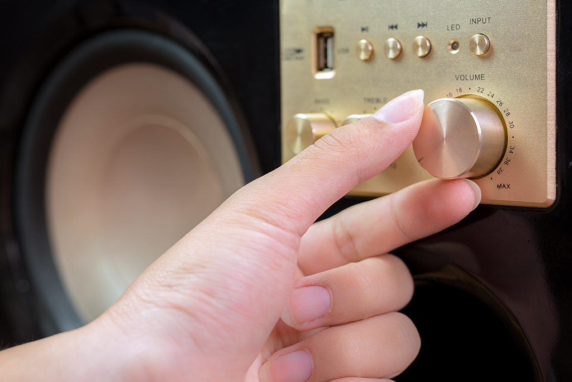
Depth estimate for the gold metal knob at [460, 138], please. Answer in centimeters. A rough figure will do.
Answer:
roughly 24cm
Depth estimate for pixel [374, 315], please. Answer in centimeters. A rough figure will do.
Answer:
roughly 29cm
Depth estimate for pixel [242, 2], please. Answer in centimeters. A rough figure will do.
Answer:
roughly 32cm
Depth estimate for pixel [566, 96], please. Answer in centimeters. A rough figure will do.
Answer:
roughly 24cm
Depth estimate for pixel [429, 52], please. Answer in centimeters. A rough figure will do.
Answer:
roughly 26cm
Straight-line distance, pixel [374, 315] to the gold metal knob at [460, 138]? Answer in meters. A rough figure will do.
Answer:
roughly 0.10m
